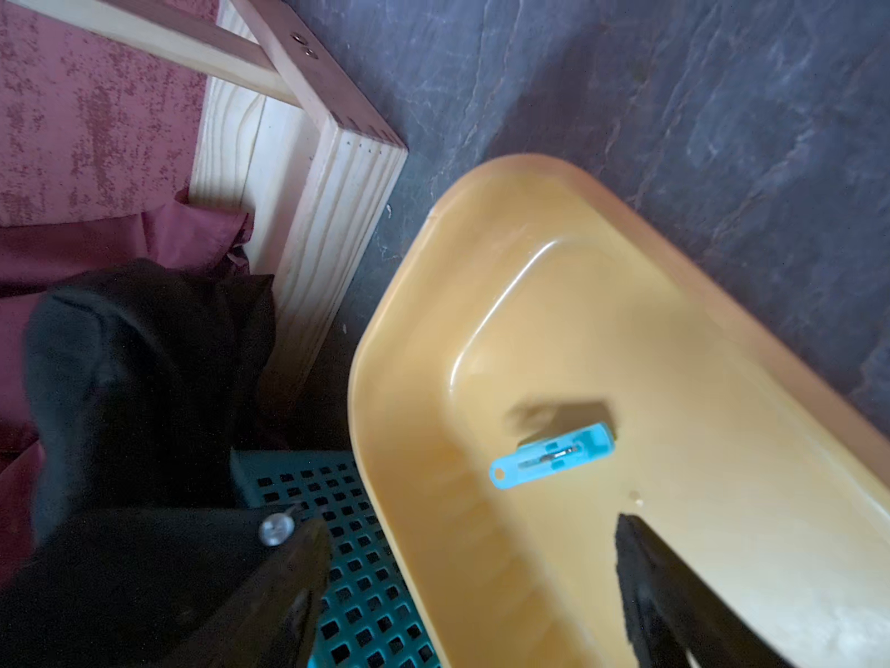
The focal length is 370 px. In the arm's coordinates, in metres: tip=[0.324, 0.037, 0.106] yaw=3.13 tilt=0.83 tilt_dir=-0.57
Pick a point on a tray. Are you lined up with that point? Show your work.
Tray: at (692, 348)
Where the gripper would land if lowered vertically: (610, 445)
Error right in the picture ≈ 0.028 m
Error up in the picture ≈ 0.040 m
Picture right, in the arm's axes = (cos(yaw), sin(yaw)) = (cos(3.13), sin(3.13)) = (-1.000, 0.012)
Picture up, in the arm's axes = (-sin(yaw), cos(yaw)) = (-0.012, -1.000)
Move = error right × picture right + error up × picture up = 0.028 × (-1.000, 0.012) + 0.040 × (-0.012, -1.000) = (-0.028, -0.040) m
New position = tip + move = (0.324, 0.037) + (-0.028, -0.040) = (0.296, -0.003) m
Distance to move = √((-0.028)² + (-0.040)²) = 0.049 m
Lined up (within 0.02 m)? 0.049 ≥ 0.02, so no
